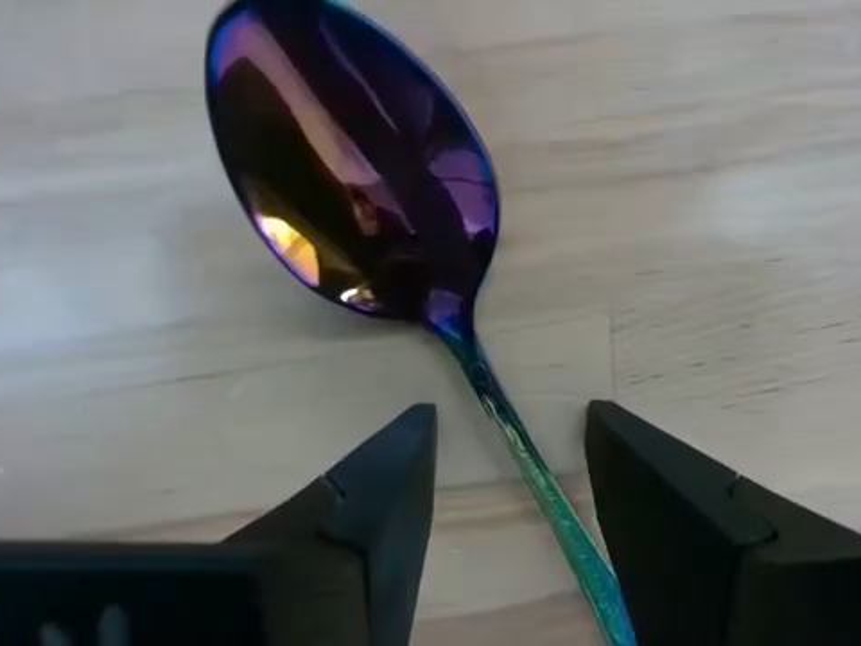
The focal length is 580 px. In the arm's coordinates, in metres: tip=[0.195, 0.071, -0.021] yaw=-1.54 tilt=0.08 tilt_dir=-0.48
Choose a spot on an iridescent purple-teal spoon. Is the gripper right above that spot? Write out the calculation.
Iridescent purple-teal spoon: pixel (352, 165)
Going straight down, the gripper lands at: (520, 429)
Error right in the image ≈ -0.027 m
Error up in the image ≈ 0.048 m
Image right, in the arm's axes = (cos(yaw), sin(yaw)) = (cos(-1.54), sin(-1.54)) = (0.031, -1.000)
Image up, in the arm's axes = (-sin(yaw), cos(yaw)) = (1.000, 0.031)
Move = error right × image right + error up × image up = -0.027 × (0.031, -1.000) + 0.048 × (1.000, 0.031) = (0.047, 0.028) m
Target = tip + move = (0.195, 0.071) + (0.047, 0.028) = (0.242, 0.099) m
Distance to move = √(0.047² + 0.028²) = 0.055 m
Lined up (within 0.02 m)? 0.055 ≥ 0.02, so no
